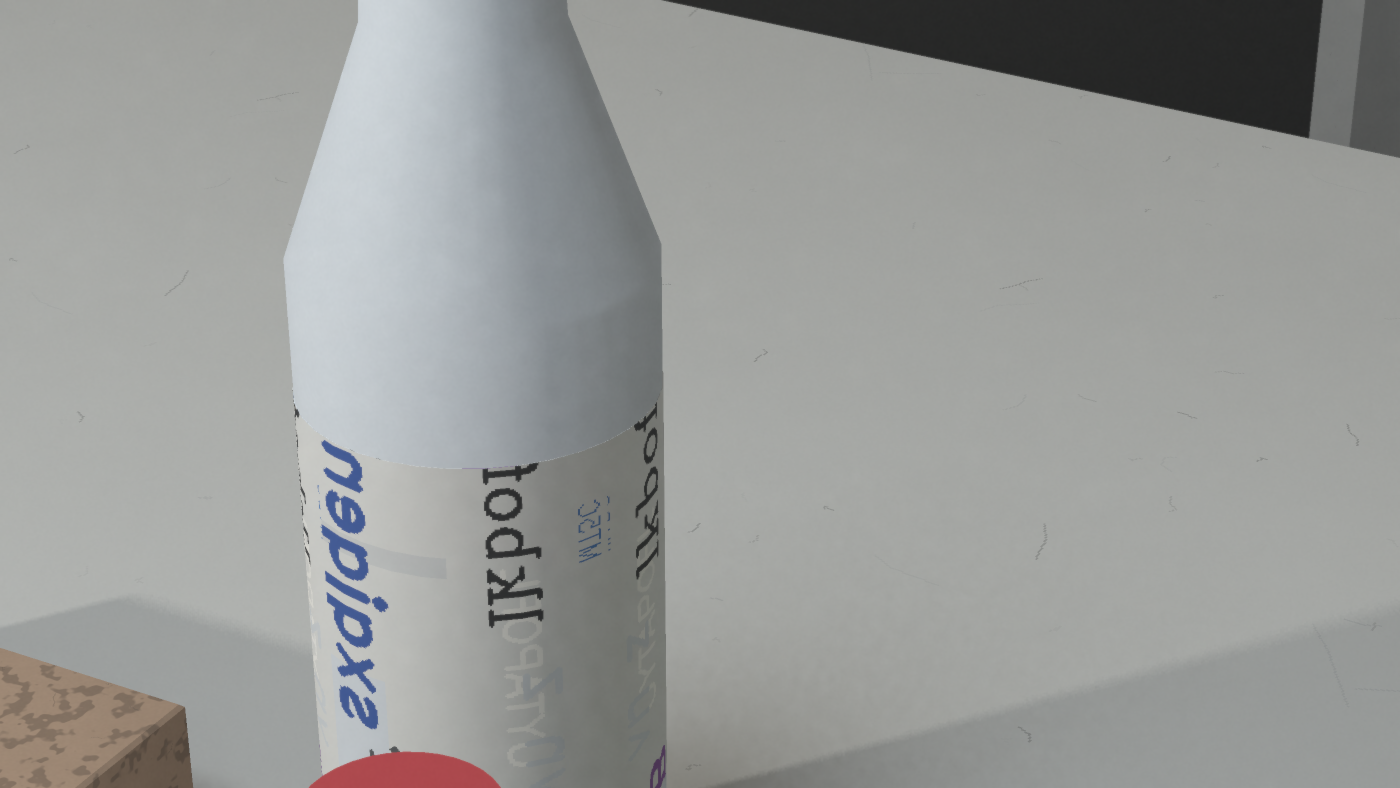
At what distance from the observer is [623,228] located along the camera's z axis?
443mm

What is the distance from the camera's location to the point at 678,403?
0.71 meters

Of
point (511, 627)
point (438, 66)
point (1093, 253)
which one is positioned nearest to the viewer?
point (438, 66)

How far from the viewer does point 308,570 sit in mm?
473

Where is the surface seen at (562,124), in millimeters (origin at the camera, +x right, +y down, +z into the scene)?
(-21, -41, 433)

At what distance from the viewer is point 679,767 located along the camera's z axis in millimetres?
570

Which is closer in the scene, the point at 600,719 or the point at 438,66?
the point at 438,66

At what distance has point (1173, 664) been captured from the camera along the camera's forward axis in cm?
60.4

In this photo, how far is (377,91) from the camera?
43.0cm

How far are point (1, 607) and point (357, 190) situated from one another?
0.23 metres

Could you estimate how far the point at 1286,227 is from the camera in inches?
31.66

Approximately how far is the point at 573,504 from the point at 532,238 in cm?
4.5

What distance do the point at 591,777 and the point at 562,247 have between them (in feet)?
0.31

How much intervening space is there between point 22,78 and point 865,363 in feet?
1.07

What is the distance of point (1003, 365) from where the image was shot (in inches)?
28.67

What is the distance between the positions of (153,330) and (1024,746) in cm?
28.2

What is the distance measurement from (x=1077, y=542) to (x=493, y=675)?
0.23m

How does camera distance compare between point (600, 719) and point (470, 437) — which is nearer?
point (470, 437)

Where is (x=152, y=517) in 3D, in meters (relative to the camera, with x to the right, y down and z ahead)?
(-0.126, 0.028, 0.660)

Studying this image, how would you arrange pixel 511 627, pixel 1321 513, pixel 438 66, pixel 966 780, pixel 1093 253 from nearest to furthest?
pixel 438 66, pixel 511 627, pixel 966 780, pixel 1321 513, pixel 1093 253

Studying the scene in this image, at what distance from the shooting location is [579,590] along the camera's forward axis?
457 mm

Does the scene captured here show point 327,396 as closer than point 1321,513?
Yes

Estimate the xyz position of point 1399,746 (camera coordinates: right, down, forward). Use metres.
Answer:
(0.140, 0.071, 0.576)
